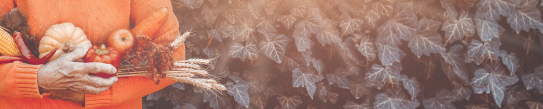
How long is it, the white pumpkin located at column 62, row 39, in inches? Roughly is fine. ~4 in.
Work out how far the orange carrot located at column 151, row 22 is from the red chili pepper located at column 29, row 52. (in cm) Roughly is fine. ~26 cm.
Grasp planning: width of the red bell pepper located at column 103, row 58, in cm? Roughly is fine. ~8 cm.
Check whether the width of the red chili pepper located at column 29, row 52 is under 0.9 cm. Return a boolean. False
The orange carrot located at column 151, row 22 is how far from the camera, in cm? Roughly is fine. ~95 cm.
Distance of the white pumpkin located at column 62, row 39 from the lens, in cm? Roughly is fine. ~89 cm.
